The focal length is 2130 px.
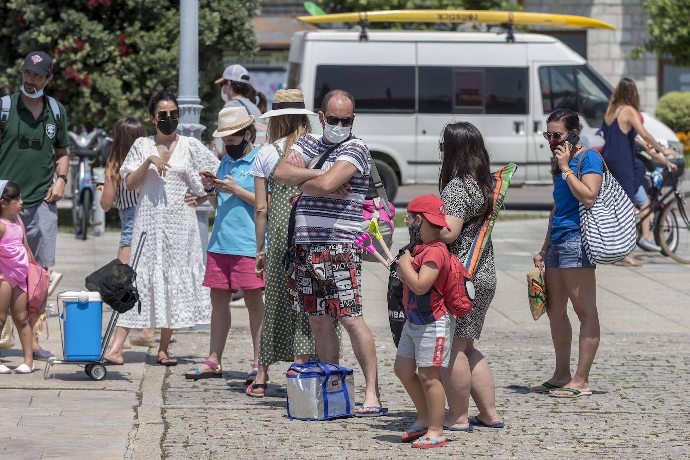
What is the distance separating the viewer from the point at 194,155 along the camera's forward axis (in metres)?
14.5

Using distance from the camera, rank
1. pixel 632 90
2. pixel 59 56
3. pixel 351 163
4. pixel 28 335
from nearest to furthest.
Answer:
pixel 351 163 < pixel 28 335 < pixel 632 90 < pixel 59 56

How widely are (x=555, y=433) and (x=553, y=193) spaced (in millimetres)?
2444

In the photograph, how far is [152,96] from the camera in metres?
14.6

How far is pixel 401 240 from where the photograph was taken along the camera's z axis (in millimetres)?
27016

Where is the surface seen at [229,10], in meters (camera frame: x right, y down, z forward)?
(-1.67, -3.17, 30.83)

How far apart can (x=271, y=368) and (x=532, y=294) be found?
236 centimetres

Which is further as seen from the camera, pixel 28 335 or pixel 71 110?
pixel 71 110

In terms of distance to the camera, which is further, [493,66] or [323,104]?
[493,66]

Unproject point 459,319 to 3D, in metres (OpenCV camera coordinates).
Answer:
(0.59, 0.46, 11.08)

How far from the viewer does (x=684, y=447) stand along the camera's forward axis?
10.6m

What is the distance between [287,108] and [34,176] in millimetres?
2995

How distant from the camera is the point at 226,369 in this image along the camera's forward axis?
570 inches

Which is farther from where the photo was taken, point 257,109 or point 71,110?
point 71,110

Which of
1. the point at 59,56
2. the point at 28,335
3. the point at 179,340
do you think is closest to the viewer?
the point at 28,335

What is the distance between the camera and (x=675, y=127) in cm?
5578

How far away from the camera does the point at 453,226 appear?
35.3ft

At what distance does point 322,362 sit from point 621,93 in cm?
999

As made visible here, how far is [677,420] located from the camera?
1172 cm

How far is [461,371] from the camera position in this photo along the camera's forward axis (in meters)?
10.9

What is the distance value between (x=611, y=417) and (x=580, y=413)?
0.92 feet

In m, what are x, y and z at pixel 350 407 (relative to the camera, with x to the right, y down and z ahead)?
(0.03, 0.99, 11.88)

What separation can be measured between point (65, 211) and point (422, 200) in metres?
26.0
